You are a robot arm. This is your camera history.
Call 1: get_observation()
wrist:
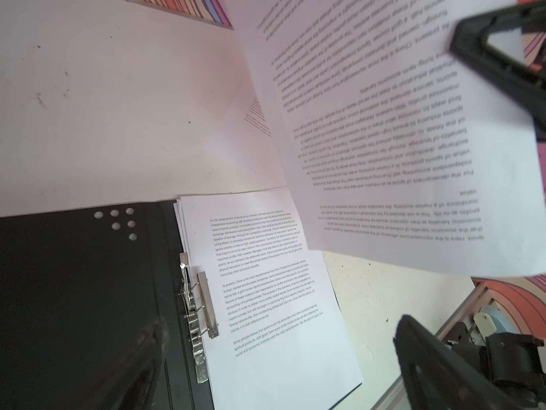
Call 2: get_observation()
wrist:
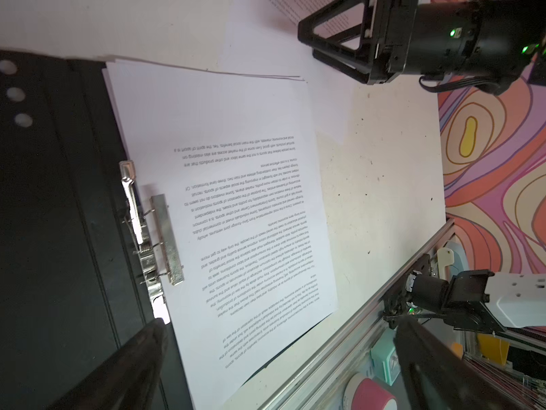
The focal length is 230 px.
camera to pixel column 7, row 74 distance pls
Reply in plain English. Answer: The range from the camera to pixel column 7, row 74 is 14.8 cm.
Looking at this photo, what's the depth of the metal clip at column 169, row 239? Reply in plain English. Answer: The metal clip at column 169, row 239 lies at roughly 18.8 cm from the camera.
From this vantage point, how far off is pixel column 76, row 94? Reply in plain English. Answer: The distance from the camera to pixel column 76, row 94 is 16.8 cm.
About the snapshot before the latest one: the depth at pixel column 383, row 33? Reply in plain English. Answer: The camera depth at pixel column 383, row 33 is 14.9 cm.
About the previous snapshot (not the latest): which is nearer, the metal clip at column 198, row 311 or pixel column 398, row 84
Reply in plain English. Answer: Between the metal clip at column 198, row 311 and pixel column 398, row 84, the one more in the foreground is pixel column 398, row 84.
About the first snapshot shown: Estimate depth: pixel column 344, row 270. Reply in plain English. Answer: Looking through the camera, pixel column 344, row 270 is about 40.7 cm away.
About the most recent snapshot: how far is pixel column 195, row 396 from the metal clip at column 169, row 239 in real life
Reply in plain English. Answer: The estimated distance from pixel column 195, row 396 to the metal clip at column 169, row 239 is 14.9 cm.
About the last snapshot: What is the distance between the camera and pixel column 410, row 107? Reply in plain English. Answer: From where the picture was taken, pixel column 410, row 107 is about 46.9 cm away.
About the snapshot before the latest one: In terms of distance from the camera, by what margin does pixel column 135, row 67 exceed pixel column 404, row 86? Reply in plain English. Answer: The range offset of pixel column 135, row 67 beyond pixel column 404, row 86 is 20.9 cm.
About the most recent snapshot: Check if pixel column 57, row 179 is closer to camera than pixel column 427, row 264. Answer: yep
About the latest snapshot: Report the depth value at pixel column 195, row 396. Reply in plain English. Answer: Along the camera's viewing axis, pixel column 195, row 396 is 22.4 cm out.
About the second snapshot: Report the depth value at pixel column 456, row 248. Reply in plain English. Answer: As far as I can tell, pixel column 456, row 248 is 53.8 cm from the camera.
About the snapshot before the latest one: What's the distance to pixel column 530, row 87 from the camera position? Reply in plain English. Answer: Measured from the camera, pixel column 530, row 87 is 12.2 cm away.
